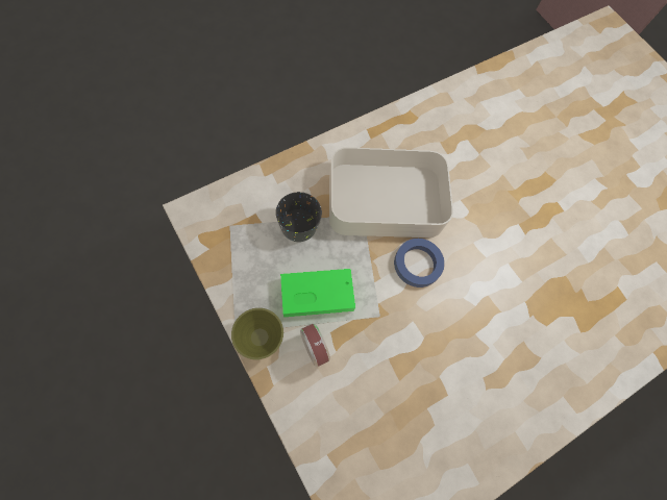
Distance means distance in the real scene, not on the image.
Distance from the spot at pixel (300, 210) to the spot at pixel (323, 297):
232 mm
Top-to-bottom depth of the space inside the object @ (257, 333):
49 mm
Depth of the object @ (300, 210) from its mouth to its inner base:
69 mm
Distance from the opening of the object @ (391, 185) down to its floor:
73 mm
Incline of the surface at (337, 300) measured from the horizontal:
0 deg
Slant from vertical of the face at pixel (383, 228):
1 deg
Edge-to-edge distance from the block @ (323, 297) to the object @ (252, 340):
17 mm
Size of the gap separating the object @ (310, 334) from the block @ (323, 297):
29 mm
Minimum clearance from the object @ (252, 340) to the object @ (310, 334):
34 mm
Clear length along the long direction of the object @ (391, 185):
276 mm
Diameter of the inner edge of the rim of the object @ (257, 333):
99 mm
